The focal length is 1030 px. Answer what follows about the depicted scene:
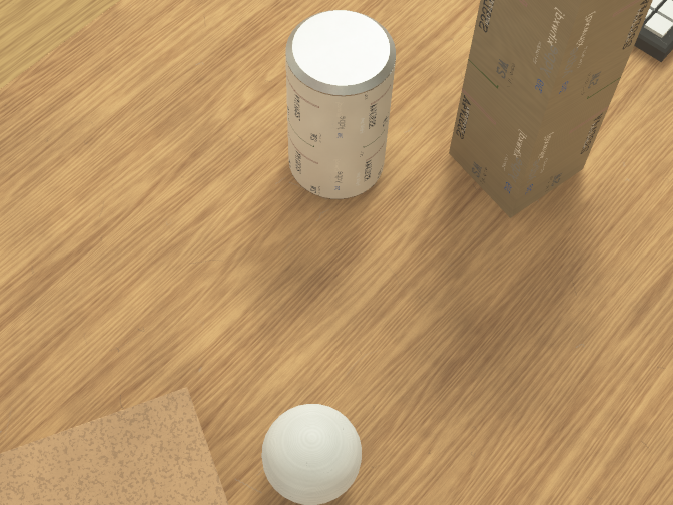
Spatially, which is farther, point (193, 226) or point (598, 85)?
point (193, 226)

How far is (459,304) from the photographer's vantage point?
66.9 cm

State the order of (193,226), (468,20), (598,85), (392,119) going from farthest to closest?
1. (468,20)
2. (392,119)
3. (193,226)
4. (598,85)

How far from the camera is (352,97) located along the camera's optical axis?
1.985ft

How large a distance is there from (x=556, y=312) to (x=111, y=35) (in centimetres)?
38.3

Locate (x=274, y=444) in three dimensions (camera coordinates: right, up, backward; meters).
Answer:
(-0.034, -0.106, -0.571)

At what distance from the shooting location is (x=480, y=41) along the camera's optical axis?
615 millimetres

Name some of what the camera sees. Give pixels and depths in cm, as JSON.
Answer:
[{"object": "can", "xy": [339, 102], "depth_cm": 60.8}, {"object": "ball", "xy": [311, 454], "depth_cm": 56.1}]

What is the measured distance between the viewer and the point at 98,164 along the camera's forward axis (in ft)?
2.35

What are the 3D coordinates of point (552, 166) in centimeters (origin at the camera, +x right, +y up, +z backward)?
(14.3, 5.7, -67.7)

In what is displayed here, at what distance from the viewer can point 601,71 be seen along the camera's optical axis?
1.988 ft

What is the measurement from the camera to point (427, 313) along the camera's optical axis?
66.6cm

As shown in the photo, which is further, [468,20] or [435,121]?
[468,20]

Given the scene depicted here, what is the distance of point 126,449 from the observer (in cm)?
59.0

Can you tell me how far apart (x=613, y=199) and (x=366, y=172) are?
176 mm

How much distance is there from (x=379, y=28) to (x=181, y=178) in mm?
180

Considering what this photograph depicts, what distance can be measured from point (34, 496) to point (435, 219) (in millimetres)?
308

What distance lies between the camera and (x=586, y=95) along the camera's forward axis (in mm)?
620
